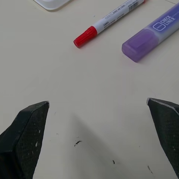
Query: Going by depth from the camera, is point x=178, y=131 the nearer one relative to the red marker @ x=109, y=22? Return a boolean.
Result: true
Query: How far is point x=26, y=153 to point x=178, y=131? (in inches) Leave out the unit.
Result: 2.8
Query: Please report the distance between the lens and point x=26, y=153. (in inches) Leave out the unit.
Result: 2.5
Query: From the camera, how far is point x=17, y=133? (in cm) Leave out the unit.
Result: 6.0
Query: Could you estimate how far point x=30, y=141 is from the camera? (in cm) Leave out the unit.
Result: 6.9
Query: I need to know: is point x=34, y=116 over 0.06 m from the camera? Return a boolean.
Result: true
